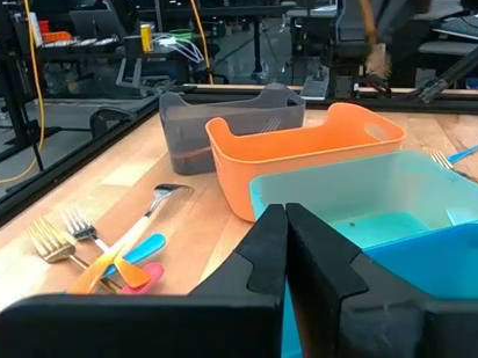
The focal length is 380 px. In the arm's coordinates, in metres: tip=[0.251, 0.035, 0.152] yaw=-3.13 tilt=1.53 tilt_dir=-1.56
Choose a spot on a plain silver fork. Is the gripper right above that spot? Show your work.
Plain silver fork: pixel (82, 229)
Spot straight below the gripper: below the picture
Error right in the picture ≈ -0.184 m
Error up in the picture ≈ 0.233 m
Picture right, in the arm's axes = (cos(yaw), sin(yaw)) = (cos(-3.13), sin(-3.13)) = (-1.000, -0.012)
Picture up, in the arm's axes = (-sin(yaw), cos(yaw)) = (0.012, -1.000)
Move = error right × picture right + error up × picture up = -0.184 × (-1.000, -0.012) + 0.233 × (0.012, -1.000) = (0.187, -0.231) m
Goal = tip + move = (0.251, 0.035) + (0.187, -0.231) = (0.438, -0.196) m
Distance to move = √(0.187² + (-0.231)²) = 0.297 m
Lined up (within 0.02 m)? 0.297 ≥ 0.02, so no
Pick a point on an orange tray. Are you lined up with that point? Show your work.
Orange tray: pixel (355, 136)
Spot straight below the gripper: below the picture
Error right in the picture ≈ 0.123 m
Error up in the picture ≈ 0.351 m
Picture right, in the arm's axes = (cos(yaw), sin(yaw)) = (cos(-3.13), sin(-3.13)) = (-1.000, -0.012)
Picture up, in the arm's axes = (-sin(yaw), cos(yaw)) = (0.012, -1.000)
Move = error right × picture right + error up × picture up = 0.123 × (-1.000, -0.012) + 0.351 × (0.012, -1.000) = (-0.119, -0.352) m
Goal = tip + move = (0.251, 0.035) + (-0.119, -0.352) = (0.132, -0.317) m
Distance to move = √((-0.119)² + (-0.352)²) = 0.372 m
Lined up (within 0.02 m)? 0.372 ≥ 0.02, so no
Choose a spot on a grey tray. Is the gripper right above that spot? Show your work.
Grey tray: pixel (273, 112)
Spot straight below the gripper: below the picture
Error right in the picture ≈ 0.021 m
Error up in the picture ≈ 0.379 m
Picture right, in the arm's axes = (cos(yaw), sin(yaw)) = (cos(-3.13), sin(-3.13)) = (-1.000, -0.012)
Picture up, in the arm's axes = (-sin(yaw), cos(yaw)) = (0.012, -1.000)
Move = error right × picture right + error up × picture up = 0.021 × (-1.000, -0.012) + 0.379 × (0.012, -1.000) = (-0.016, -0.379) m
Goal = tip + move = (0.251, 0.035) + (-0.016, -0.379) = (0.235, -0.344) m
Distance to move = √((-0.016)² + (-0.379)²) = 0.379 m
Lined up (within 0.02 m)? 0.379 ≥ 0.02, so no
